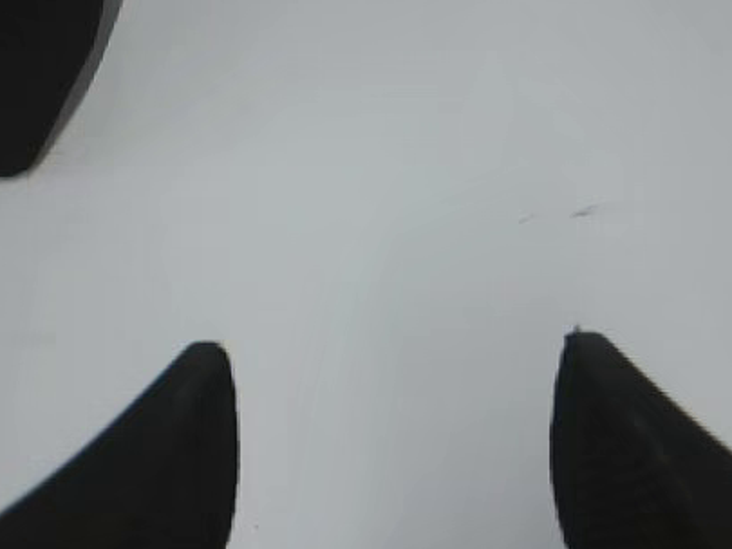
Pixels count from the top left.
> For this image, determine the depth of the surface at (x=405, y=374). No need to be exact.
Approx. 14 inches
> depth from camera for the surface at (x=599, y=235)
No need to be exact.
Approx. 15 inches
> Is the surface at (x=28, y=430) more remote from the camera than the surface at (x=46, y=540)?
Yes
